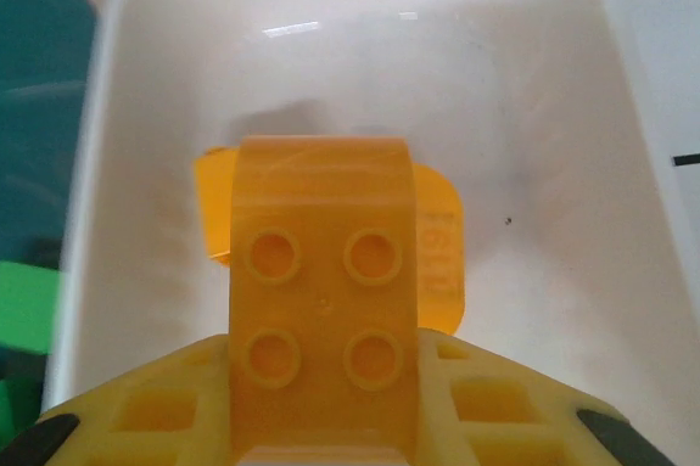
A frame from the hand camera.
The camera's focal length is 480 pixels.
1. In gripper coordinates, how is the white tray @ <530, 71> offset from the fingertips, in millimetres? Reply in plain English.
Go 84 mm to the right, 28 mm up and 122 mm forward.
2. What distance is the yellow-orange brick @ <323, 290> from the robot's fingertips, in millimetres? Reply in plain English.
The gap is 31 mm.
